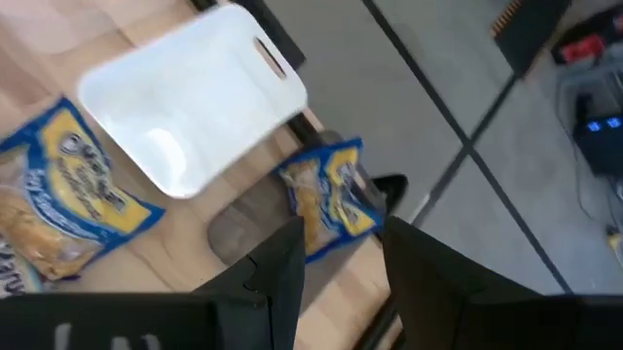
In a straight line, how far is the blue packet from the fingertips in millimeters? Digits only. 268
